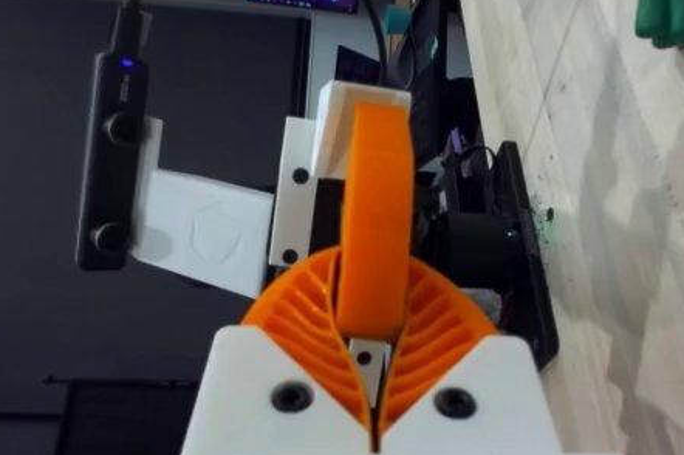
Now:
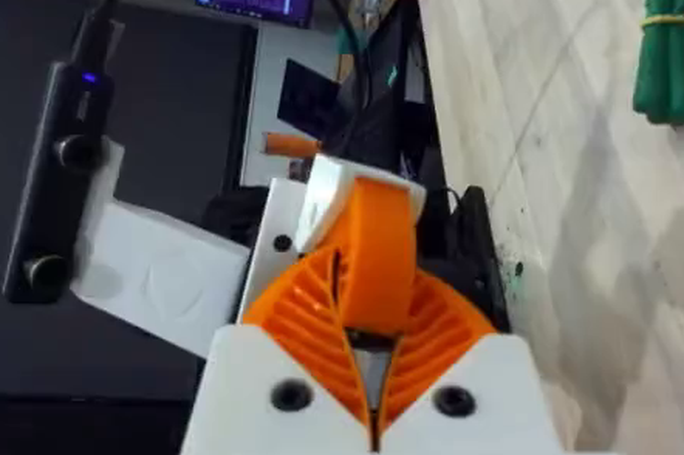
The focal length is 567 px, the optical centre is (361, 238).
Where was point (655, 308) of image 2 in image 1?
[668, 227]
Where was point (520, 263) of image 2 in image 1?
[551, 209]
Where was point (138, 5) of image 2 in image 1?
[195, 7]
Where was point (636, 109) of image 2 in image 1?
[639, 34]
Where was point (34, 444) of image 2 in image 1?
[124, 422]
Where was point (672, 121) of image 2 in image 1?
[676, 44]
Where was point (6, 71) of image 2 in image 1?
[82, 81]
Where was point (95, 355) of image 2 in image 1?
[174, 341]
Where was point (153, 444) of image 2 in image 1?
hidden
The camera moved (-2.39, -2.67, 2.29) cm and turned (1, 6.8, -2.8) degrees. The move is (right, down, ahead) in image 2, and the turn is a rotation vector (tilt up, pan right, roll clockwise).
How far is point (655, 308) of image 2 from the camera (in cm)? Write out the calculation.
Same point in image 1: (668, 227)
Lens distortion: small
Corrected for the turn = (668, 227) rotated by (-1, -6.8, 2.8) degrees = (586, 250)
Parallax in x = 586 - 655 = -69 px
Pixels from centre = 586 - 361 = 225 px
Depth = (focal length * move right - pixels from centre * move ahead) / parallax = (567 * (-2.39) - 225 * 2.29) / (-69) = (-1355.13 - 515.25) / (-69) = -1870.38 / (-69) = 27.1 cm
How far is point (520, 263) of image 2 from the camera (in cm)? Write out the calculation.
Same point in image 1: (551, 209)
Lens distortion: small
Corrected for the turn = (551, 209) rotated by (-1, -6.8, 2.8) degrees = (480, 227)
Parallax in x = 480 - 520 = -40 px
Pixels from centre = 480 - 361 = 119 px
Depth = (focal length * move right - pixels from centre * move ahead) / parallax = (567 * (-2.39) - 119 * 2.29) / (-40) = (-1355.13 - 272.51) / (-40) = -1627.64 / (-40) = 40.7 cm
